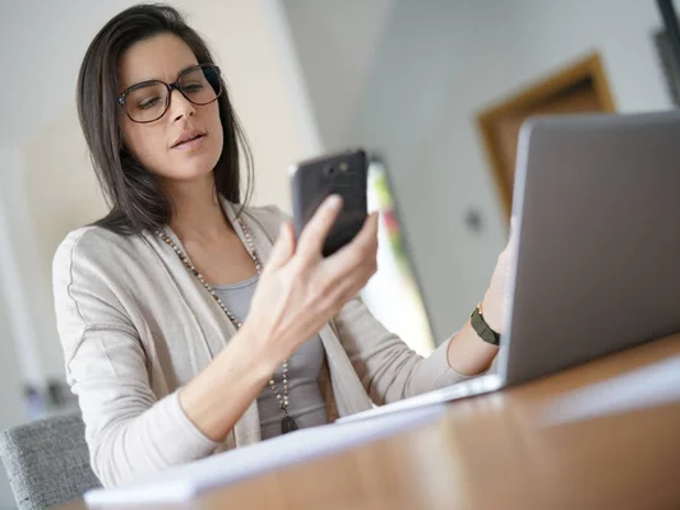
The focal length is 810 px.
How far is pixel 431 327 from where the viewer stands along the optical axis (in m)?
5.55

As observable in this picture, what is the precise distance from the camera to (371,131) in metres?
5.52

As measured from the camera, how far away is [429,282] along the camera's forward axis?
5.70 metres

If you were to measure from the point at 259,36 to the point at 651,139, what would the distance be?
3.56 metres

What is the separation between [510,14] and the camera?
16.0ft

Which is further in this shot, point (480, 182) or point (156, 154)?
point (480, 182)

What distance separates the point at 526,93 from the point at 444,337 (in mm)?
1736

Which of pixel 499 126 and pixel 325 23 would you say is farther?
pixel 499 126

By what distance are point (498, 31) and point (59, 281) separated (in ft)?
14.0

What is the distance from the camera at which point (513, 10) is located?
4853 millimetres

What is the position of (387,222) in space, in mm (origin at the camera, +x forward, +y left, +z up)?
(5719, -333, 230)

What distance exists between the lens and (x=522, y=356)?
31.2 inches

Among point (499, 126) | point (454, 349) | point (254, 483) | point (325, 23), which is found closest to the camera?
point (254, 483)

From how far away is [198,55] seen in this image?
1.53 meters

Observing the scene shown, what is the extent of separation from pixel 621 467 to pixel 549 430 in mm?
123

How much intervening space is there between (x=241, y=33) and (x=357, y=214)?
142 inches

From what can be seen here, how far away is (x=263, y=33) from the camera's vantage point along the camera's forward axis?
4132 millimetres

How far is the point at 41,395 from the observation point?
244 inches

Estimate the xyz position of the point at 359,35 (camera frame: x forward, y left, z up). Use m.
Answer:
(4.62, -0.11, 1.26)

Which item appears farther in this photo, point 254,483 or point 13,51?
point 13,51

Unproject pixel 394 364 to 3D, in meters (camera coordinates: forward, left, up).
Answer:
(1.41, -0.10, -0.19)

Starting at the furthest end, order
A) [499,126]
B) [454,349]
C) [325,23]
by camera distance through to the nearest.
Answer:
1. [499,126]
2. [325,23]
3. [454,349]

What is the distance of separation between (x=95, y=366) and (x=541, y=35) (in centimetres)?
425
